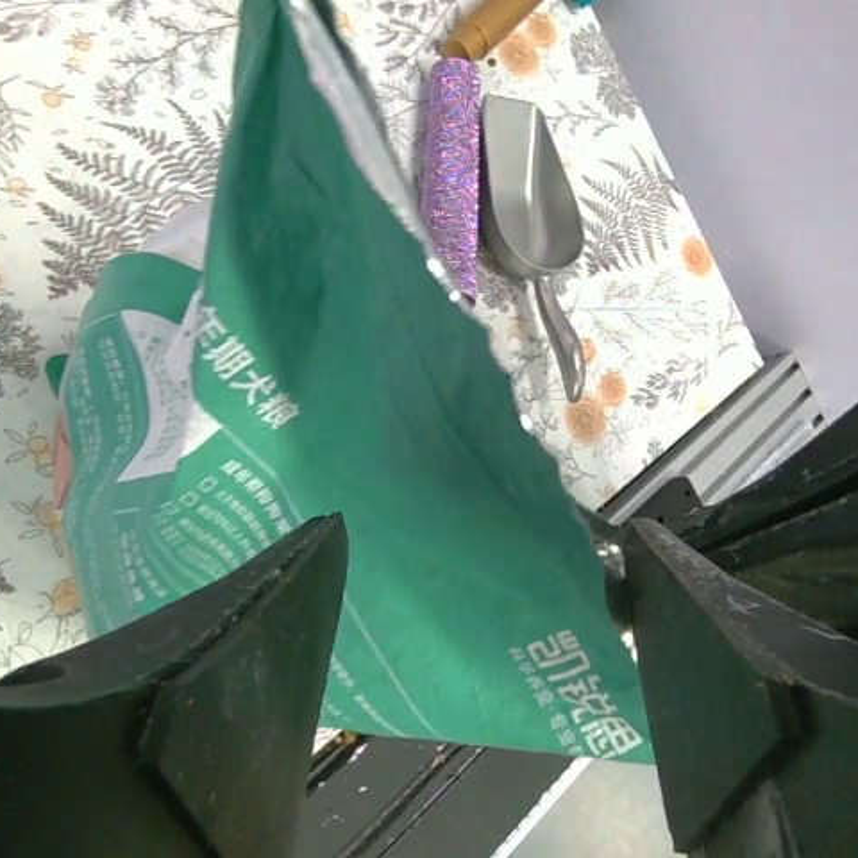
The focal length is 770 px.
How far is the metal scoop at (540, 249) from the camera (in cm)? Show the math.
True span ≈ 22.4 cm
Endpoints: (490, 97), (583, 379)
Span in the image = √((583 - 490)² + (379 - 97)²) = 297 px
Depth = focal length × true span / span in the image = 770 × 22.4 / 297 = 58.1 cm
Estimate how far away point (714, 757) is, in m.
0.089
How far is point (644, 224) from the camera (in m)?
0.683
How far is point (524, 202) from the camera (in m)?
0.575
